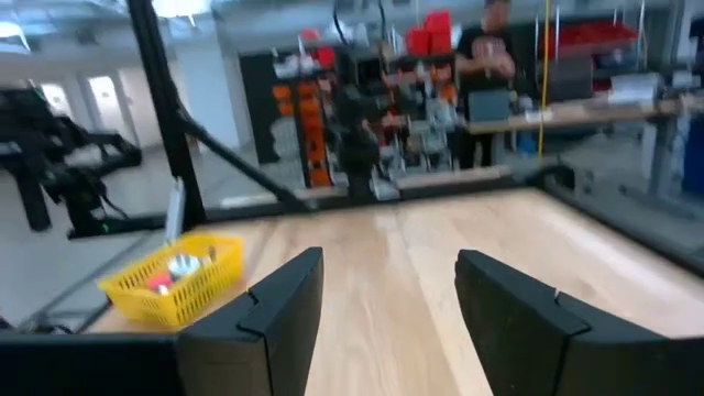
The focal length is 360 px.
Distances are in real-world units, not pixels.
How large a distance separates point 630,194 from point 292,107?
2.803m

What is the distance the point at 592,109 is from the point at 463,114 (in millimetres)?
839

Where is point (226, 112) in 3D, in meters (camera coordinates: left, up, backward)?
(1.564, 1.079, -4.366)

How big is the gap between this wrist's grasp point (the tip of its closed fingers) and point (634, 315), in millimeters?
378

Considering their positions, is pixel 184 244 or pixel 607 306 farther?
pixel 184 244

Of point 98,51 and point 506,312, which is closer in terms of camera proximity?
point 506,312

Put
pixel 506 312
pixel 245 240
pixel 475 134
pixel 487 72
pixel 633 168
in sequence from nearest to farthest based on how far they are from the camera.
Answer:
pixel 506 312 < pixel 245 240 < pixel 487 72 < pixel 475 134 < pixel 633 168

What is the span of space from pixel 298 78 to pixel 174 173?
7.023ft

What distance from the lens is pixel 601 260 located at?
1.505 feet

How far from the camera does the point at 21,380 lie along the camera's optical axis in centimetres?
3.7

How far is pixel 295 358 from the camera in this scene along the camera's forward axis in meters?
0.076

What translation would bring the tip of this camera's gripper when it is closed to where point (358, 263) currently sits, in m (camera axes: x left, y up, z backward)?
(0.005, -0.072, -0.416)

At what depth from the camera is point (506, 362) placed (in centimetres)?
7.8

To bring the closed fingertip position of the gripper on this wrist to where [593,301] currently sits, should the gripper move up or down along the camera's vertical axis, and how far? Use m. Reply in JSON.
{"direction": "down", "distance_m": 0.089}

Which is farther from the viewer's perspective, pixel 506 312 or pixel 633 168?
pixel 633 168

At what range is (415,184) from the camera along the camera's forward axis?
0.823 meters

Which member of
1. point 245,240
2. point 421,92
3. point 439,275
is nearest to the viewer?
point 439,275

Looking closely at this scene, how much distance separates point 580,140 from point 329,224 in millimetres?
2995

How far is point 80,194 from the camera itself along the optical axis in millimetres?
744

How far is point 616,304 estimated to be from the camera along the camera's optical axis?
0.374 metres

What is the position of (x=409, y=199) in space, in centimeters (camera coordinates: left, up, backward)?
(-11.7, 0.3, -76.0)

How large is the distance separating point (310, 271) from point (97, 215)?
0.886 meters

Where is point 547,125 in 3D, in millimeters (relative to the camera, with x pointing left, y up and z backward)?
(-1199, 468, -2220)

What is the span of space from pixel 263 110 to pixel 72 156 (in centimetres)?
330.6

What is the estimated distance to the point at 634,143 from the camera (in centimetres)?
334.6

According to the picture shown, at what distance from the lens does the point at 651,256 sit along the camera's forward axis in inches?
17.85

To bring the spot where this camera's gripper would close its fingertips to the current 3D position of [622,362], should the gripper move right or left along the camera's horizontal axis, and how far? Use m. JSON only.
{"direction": "right", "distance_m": 0.026}
